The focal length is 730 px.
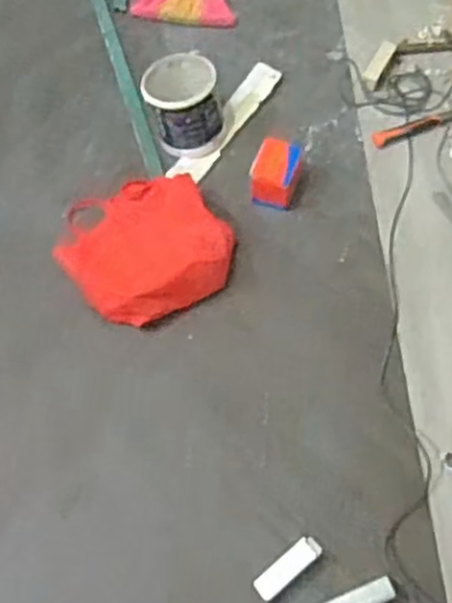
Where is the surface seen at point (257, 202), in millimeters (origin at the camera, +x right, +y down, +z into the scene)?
(76, -238, 1744)

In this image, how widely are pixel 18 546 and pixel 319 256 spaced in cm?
85.3

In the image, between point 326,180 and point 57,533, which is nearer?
point 57,533

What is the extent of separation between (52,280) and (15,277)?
8.8cm

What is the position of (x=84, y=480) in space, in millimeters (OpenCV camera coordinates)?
(-270, 343, 1457)

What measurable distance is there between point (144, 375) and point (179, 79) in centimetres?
69.8

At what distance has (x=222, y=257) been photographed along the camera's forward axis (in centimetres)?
161.1

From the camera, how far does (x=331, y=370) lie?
153.6 centimetres

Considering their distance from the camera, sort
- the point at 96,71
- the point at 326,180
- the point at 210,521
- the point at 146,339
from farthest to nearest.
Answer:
1. the point at 96,71
2. the point at 326,180
3. the point at 146,339
4. the point at 210,521

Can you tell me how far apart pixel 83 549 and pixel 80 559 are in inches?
0.66

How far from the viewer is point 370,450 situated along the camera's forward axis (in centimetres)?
144.6

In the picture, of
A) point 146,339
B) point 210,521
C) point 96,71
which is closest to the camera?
point 210,521

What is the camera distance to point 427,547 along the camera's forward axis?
4.411 feet

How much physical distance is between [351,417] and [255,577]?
358 millimetres

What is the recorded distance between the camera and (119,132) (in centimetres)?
186.9

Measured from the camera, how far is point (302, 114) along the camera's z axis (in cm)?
185.0

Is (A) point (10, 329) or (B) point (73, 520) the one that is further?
(A) point (10, 329)

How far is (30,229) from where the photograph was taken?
1690mm

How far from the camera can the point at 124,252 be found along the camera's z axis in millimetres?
1620

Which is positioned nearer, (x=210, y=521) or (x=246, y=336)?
(x=210, y=521)

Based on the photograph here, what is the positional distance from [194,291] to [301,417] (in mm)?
353

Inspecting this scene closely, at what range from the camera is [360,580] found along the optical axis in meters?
1.314

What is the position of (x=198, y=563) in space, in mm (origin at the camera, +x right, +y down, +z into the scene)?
(-49, 473, 1374)
